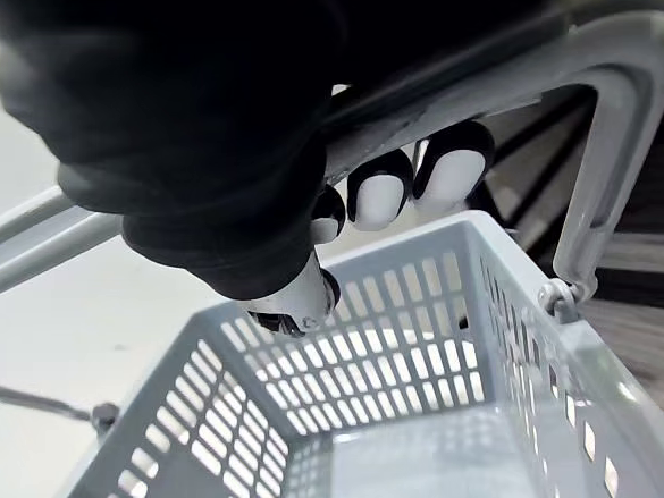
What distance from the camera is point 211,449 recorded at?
27.2 centimetres

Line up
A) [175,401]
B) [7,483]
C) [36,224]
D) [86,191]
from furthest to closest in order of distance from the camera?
1. [7,483]
2. [175,401]
3. [36,224]
4. [86,191]

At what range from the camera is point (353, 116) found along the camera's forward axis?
0.07 m

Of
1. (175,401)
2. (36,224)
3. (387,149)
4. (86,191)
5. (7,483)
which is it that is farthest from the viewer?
(7,483)

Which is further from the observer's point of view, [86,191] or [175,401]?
[175,401]

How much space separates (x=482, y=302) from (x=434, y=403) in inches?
4.68

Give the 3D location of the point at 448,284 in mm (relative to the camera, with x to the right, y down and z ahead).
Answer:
(98, 29, 292)

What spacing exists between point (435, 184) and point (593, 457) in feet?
0.41

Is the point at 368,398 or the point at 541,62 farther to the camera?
the point at 368,398

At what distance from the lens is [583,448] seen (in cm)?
14.0

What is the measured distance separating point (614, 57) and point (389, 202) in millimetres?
56

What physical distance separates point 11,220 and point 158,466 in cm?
19.9

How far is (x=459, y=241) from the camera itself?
0.895 ft

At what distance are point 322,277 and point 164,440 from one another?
216 millimetres

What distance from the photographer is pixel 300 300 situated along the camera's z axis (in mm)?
112

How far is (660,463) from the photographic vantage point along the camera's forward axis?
0.312ft

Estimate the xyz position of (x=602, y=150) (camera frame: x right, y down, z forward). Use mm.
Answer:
(70, -26, 94)

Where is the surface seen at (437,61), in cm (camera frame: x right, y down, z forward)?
(1.8, -3.3, 6.3)

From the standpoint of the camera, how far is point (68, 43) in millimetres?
40

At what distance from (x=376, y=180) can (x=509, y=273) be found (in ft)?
0.44

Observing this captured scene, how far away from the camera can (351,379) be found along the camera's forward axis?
1.102 feet

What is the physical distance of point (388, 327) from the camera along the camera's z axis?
1.040 feet

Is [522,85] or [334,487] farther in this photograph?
[334,487]
